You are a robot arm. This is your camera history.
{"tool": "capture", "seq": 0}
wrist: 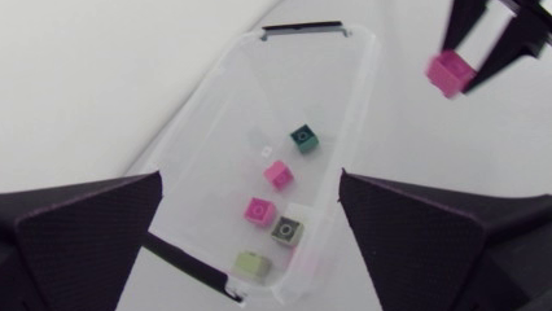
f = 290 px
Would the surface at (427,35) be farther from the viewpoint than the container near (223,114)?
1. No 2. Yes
2. Yes
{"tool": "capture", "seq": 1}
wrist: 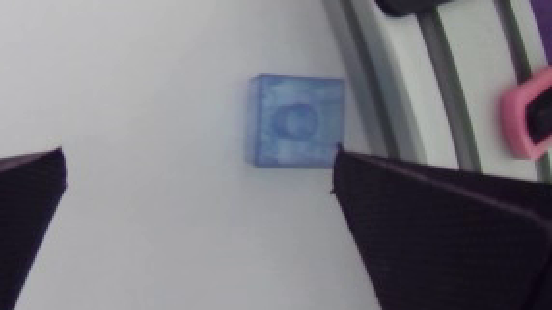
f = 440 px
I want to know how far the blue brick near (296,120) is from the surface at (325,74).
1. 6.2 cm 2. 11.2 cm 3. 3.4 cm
3. 3.4 cm
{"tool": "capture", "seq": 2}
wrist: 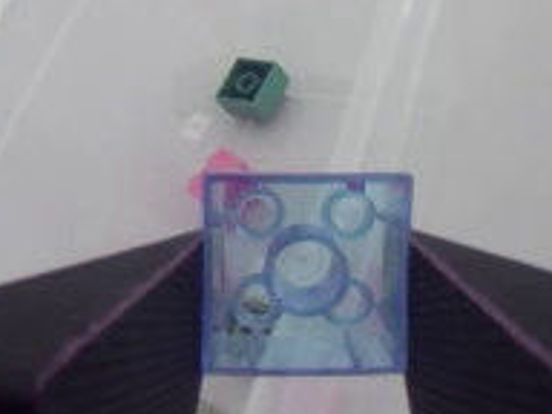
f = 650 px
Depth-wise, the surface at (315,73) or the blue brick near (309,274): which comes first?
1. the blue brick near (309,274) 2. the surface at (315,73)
1. the blue brick near (309,274)
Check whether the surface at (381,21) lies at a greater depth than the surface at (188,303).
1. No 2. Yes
2. Yes
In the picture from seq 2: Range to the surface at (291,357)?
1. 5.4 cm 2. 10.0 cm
2. 10.0 cm
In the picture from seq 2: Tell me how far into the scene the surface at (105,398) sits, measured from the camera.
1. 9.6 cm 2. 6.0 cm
2. 6.0 cm
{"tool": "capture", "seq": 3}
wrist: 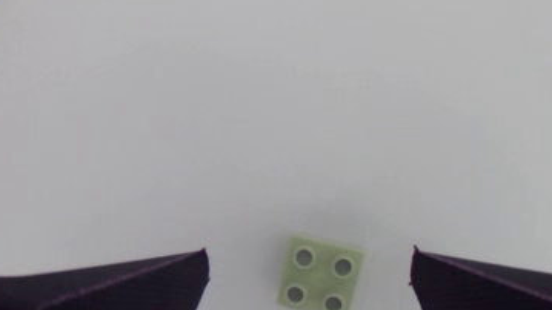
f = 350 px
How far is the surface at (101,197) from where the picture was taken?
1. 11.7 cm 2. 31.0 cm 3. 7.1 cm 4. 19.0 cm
4. 19.0 cm
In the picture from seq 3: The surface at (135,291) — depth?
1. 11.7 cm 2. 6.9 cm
2. 6.9 cm
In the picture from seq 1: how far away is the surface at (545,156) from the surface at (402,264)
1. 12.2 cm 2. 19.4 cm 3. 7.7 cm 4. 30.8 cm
1. 12.2 cm
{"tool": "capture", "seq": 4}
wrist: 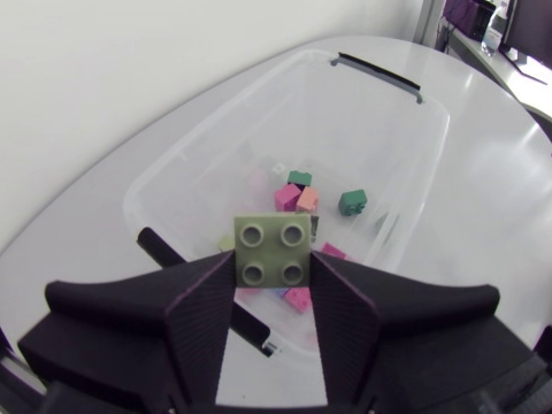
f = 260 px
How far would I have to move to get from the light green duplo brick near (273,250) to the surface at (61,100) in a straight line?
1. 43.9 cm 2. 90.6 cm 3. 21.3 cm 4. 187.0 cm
1. 43.9 cm
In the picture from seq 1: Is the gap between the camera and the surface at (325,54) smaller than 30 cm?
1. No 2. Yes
2. Yes
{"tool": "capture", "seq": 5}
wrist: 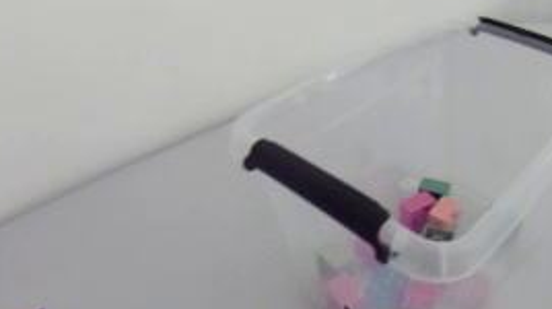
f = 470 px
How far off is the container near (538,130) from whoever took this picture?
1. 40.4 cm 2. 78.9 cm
1. 40.4 cm
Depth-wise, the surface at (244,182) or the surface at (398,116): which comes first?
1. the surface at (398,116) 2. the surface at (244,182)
1. the surface at (398,116)
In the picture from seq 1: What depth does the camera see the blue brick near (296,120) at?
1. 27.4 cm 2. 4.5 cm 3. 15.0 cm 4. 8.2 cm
3. 15.0 cm
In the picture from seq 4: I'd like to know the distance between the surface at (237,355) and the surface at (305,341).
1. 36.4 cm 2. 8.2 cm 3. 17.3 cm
2. 8.2 cm
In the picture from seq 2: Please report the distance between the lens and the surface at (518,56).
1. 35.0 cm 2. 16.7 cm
1. 35.0 cm
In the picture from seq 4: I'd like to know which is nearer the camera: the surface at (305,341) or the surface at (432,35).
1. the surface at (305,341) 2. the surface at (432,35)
1. the surface at (305,341)
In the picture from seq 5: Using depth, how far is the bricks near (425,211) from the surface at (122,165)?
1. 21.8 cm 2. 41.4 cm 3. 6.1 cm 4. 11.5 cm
2. 41.4 cm
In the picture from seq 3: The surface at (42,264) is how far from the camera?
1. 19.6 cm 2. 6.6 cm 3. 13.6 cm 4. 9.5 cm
1. 19.6 cm
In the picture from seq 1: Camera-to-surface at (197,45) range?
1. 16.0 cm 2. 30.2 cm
1. 16.0 cm
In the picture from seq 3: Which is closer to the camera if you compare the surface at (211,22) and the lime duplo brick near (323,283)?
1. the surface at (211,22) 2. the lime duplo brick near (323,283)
2. the lime duplo brick near (323,283)
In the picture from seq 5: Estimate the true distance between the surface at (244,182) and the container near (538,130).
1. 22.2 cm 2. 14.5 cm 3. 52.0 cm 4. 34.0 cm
4. 34.0 cm
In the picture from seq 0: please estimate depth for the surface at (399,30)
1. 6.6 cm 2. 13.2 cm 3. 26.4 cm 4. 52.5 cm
4. 52.5 cm
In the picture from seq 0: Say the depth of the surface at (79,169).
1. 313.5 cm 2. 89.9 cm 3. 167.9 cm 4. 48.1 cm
4. 48.1 cm
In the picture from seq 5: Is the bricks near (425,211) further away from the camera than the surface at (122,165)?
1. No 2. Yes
1. No
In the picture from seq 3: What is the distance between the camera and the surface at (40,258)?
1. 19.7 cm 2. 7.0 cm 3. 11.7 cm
1. 19.7 cm
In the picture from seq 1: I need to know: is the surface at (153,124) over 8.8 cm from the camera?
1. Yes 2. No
1. Yes
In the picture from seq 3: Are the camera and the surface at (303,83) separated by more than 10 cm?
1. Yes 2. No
1. Yes
